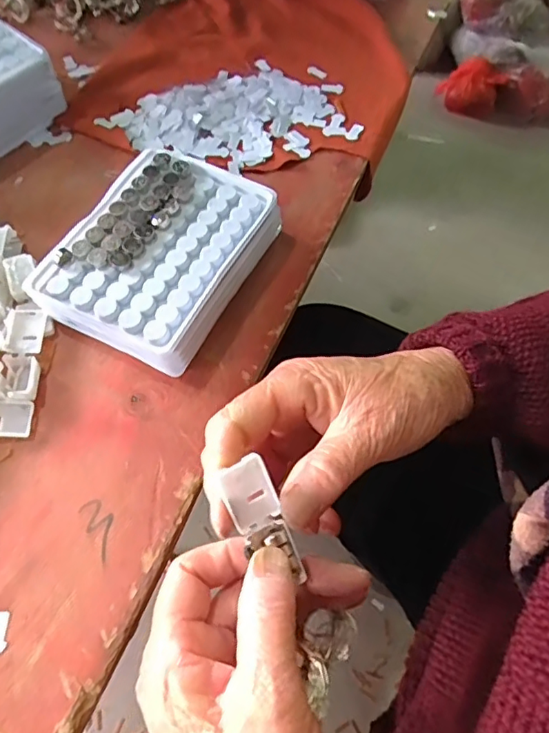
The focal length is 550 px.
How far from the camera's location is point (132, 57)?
445 mm

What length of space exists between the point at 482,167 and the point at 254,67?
91.1cm

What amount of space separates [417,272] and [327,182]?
77.3cm

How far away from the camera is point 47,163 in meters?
0.391

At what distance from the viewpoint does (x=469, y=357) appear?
26.2 centimetres

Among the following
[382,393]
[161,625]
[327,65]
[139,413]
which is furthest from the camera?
[327,65]

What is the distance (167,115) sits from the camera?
408mm

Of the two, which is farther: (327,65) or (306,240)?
(327,65)

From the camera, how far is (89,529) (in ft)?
0.886

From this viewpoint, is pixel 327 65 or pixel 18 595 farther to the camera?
pixel 327 65

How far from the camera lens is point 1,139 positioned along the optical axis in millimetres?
384

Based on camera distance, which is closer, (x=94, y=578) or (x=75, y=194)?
(x=94, y=578)

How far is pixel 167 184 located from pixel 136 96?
13.9 cm

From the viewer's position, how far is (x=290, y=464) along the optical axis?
280 millimetres

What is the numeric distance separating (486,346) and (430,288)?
2.933ft

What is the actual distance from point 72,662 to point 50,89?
37.2 centimetres

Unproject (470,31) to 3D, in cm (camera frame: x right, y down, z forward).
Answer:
(43.3, -74.1, 120.9)

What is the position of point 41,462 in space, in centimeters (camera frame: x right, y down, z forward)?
(-12.2, 5.0, 28.6)

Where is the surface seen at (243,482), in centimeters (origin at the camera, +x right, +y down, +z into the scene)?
(-1.2, 4.5, 21.2)

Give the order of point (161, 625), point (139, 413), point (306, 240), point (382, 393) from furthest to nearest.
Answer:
point (306, 240) → point (139, 413) → point (382, 393) → point (161, 625)

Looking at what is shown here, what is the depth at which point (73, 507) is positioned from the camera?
27.5 centimetres

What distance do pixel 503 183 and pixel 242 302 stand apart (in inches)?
42.34

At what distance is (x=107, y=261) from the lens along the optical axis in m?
0.307
